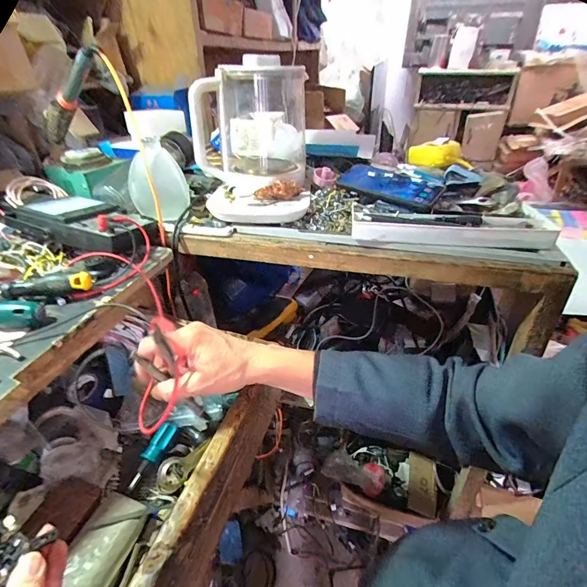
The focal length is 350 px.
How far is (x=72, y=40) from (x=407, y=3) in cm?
179.5

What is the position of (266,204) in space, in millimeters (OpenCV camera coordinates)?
(-43, -145, 575)

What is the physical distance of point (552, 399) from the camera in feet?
0.906

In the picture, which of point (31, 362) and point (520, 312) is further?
point (520, 312)

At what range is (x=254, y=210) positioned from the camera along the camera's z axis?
1.816 ft

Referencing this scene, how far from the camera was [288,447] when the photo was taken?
951 millimetres

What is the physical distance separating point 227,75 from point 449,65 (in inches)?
97.15

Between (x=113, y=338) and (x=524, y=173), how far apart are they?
8.088 ft

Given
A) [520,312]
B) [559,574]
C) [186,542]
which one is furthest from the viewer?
[186,542]

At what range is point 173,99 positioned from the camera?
903 millimetres

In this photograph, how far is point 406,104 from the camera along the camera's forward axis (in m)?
2.484

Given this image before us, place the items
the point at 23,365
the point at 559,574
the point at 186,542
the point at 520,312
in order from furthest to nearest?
the point at 186,542 > the point at 520,312 > the point at 23,365 > the point at 559,574

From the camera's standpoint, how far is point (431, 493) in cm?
77.9

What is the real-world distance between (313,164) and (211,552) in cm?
95.4

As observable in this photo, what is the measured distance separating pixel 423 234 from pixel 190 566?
935mm

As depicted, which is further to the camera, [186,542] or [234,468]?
[234,468]

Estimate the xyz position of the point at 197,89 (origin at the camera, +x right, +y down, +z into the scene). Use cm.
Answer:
(-14.4, -30.6, 52.9)

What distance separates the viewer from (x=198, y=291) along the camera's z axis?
0.648 m

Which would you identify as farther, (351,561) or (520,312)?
(351,561)

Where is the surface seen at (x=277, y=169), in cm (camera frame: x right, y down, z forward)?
(-2.7, -21.4, 60.9)

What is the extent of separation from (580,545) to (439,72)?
282.5cm

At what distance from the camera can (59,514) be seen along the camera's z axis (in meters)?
0.382

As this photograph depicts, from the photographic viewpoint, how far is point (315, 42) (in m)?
1.486
